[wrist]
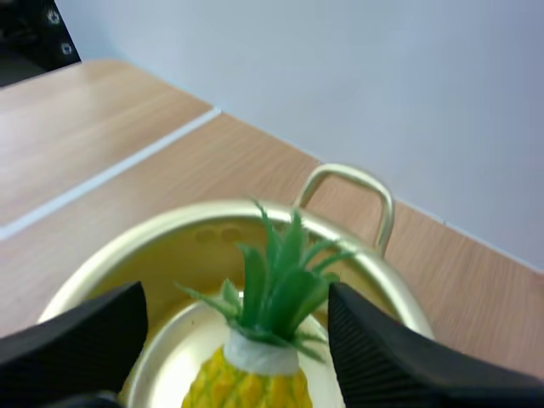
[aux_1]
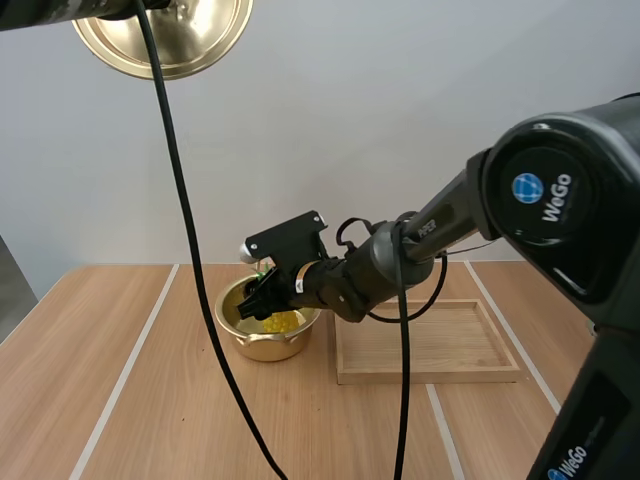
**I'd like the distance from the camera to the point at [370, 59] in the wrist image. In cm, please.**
23.5 cm.

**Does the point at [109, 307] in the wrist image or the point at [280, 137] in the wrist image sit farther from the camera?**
The point at [280, 137] in the wrist image.

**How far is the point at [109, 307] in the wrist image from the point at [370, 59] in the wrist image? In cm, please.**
22.8 cm.

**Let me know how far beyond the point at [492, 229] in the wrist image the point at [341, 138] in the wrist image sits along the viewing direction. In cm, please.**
4.2 cm.

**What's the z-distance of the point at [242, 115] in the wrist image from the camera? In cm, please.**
36.2 cm.

